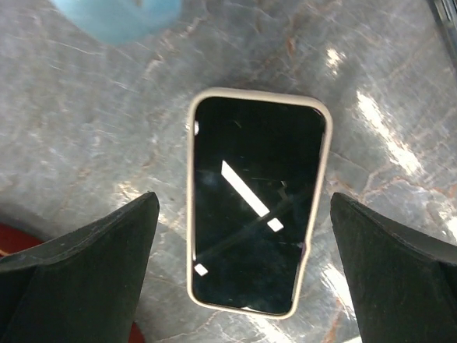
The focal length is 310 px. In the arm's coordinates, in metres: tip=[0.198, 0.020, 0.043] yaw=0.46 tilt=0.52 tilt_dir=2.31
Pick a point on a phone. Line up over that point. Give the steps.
Phone: pixel (260, 144)
Spot straight below the gripper: (250, 178)
Offset right in the picture ~ 0.004 m
Offset up in the picture ~ 0.020 m
Picture right, in the arm's axes = (cos(yaw), sin(yaw)) = (cos(0.46), sin(0.46)) = (0.896, 0.444)
Picture up, in the arm's axes = (-sin(yaw), cos(yaw)) = (-0.444, 0.896)
Move = offset right * picture right + offset up * picture up = 0.004 * (0.896, 0.444) + 0.020 * (-0.444, 0.896) = (-0.005, 0.020) m
Goal = tip + move = (0.198, 0.020) + (-0.005, 0.020) = (0.193, 0.040) m
Distance to move = sqrt((-0.005)**2 + 0.020**2) = 0.021 m
Already lined up (within 0.02 m)? 0.021 >= 0.02, so no
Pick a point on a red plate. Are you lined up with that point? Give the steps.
Red plate: pixel (14, 241)
Spot straight below the gripper: (250, 178)
Offset right in the picture ~ -0.167 m
Offset up in the picture ~ -0.058 m
Picture right, in the arm's axes = (cos(yaw), sin(yaw)) = (cos(0.46), sin(0.46)) = (0.896, 0.444)
Picture up, in the arm's axes = (-sin(yaw), cos(yaw)) = (-0.444, 0.896)
Move = offset right * picture right + offset up * picture up = -0.167 * (0.896, 0.444) + (-0.058) * (-0.444, 0.896) = (-0.124, -0.126) m
Goal = tip + move = (0.198, 0.020) + (-0.124, -0.126) = (0.074, -0.106) m
Distance to move = sqrt((-0.124)**2 + (-0.126)**2) = 0.177 m
Lined up (within 0.02 m)? 0.177 >= 0.02, so no
